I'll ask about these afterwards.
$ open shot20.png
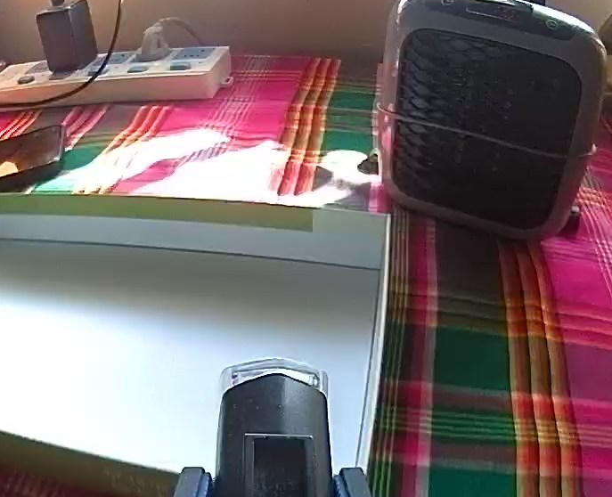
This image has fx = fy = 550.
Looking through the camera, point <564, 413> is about 22 cm away.
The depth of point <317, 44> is 56 cm.
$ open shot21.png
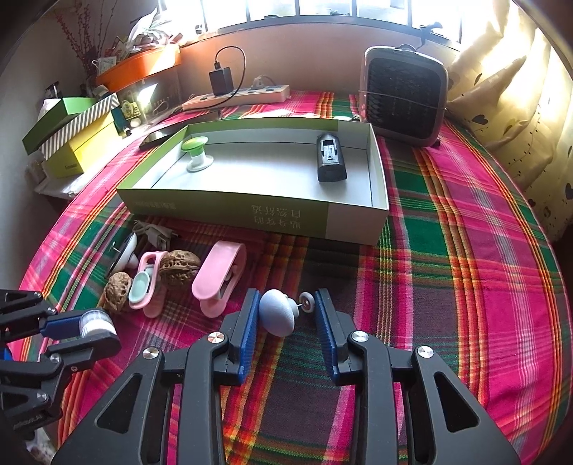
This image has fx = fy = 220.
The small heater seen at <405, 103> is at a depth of 20 cm.
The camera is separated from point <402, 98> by 20 cm.
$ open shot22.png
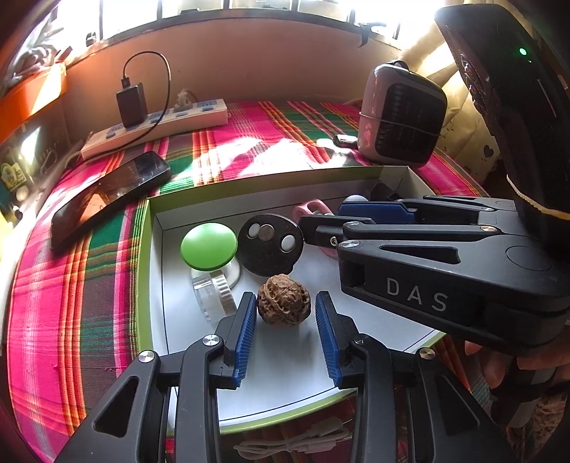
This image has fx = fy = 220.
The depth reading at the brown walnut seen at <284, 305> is 11 cm.
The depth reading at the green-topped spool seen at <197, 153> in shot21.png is 22 cm.
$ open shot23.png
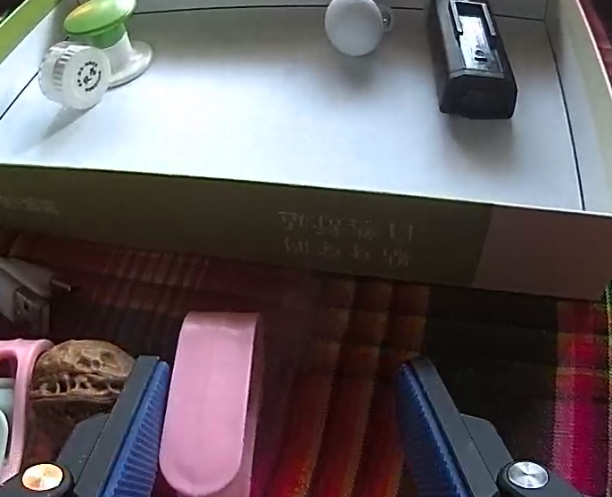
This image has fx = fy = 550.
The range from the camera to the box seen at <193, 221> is 14 cm.
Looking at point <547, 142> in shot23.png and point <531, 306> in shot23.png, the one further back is point <547, 142> in shot23.png.
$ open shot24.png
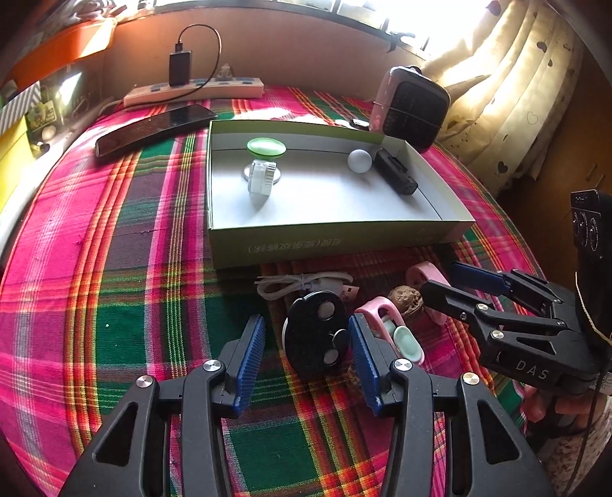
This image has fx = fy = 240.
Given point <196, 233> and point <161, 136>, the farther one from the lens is point <161, 136>.
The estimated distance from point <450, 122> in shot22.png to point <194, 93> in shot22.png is 73 cm.
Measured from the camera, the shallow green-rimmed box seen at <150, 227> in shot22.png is 13 cm away.
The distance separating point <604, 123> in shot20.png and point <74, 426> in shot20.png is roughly 50 cm.
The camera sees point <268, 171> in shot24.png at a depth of 16 cm.
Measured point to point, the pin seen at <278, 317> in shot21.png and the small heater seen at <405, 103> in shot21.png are 28 cm apart.
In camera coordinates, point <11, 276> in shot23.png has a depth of 15 cm.
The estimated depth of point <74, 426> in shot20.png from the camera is 21 cm.
